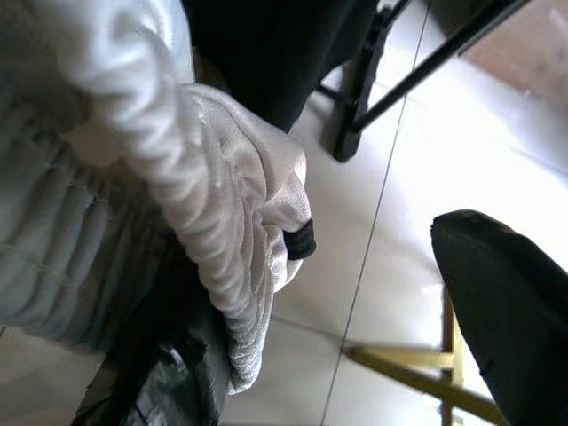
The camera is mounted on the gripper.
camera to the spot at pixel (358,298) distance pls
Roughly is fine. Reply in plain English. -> The depth of the spot at pixel (358,298) is 0.72 m.
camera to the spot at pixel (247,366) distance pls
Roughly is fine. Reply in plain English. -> The depth of the spot at pixel (247,366) is 0.07 m.
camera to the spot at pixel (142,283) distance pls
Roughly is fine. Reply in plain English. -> The depth of the spot at pixel (142,283) is 0.08 m.
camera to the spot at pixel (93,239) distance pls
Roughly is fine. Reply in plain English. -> The depth of the spot at pixel (93,239) is 0.07 m.
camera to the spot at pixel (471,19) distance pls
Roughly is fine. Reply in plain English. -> The depth of the spot at pixel (471,19) is 0.42 m.
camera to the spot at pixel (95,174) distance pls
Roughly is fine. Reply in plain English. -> The depth of the spot at pixel (95,174) is 0.07 m.
